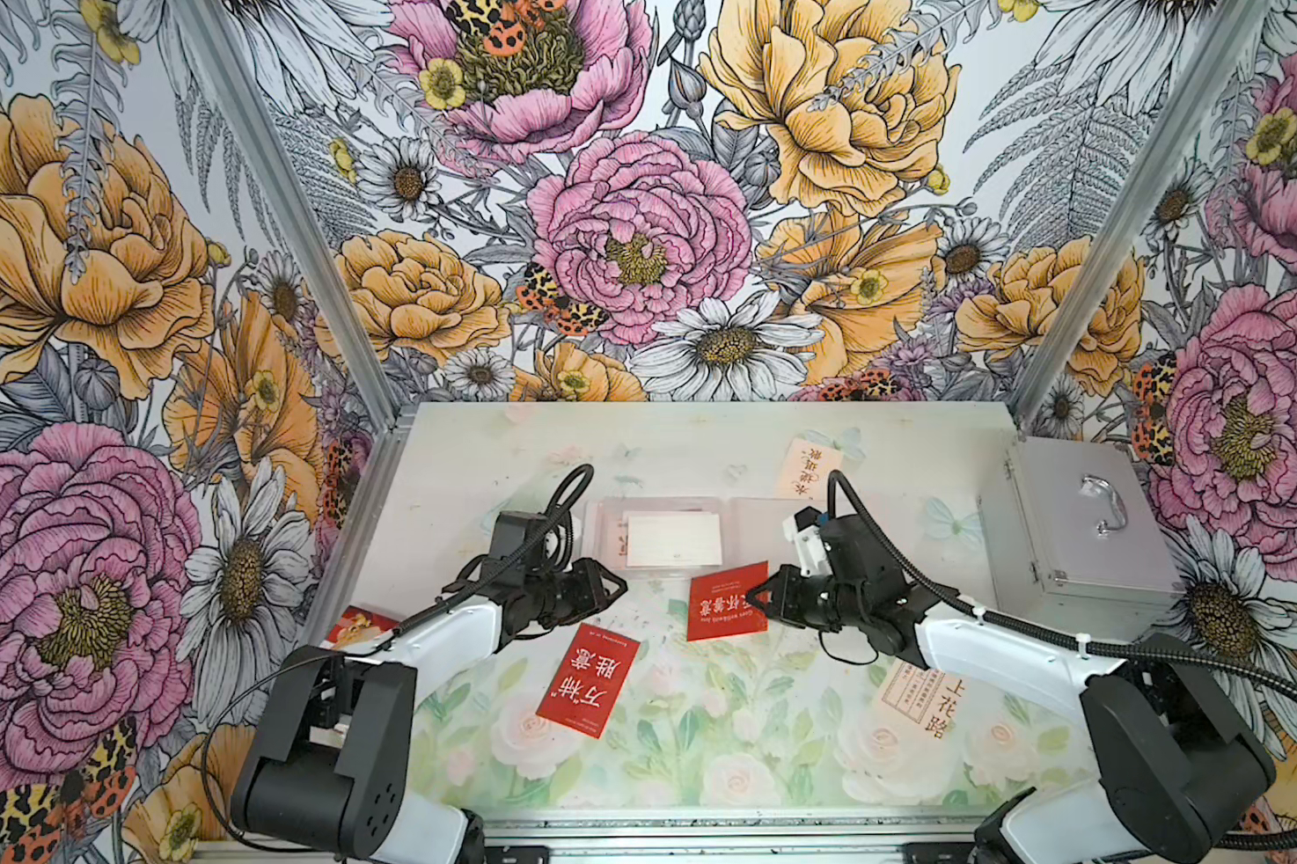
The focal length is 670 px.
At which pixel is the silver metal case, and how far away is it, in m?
(1095, 511), 0.914 m
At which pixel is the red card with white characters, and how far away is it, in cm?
(584, 691), 89.9 cm
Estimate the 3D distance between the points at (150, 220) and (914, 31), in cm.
89.8
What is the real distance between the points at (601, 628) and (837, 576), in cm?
37.6
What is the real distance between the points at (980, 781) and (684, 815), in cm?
36.9
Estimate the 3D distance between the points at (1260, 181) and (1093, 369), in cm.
35.1
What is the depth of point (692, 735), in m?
0.863
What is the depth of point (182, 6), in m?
0.752
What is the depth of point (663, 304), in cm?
110.5
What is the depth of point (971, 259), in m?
1.046
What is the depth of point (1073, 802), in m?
0.552
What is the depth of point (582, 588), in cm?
82.2
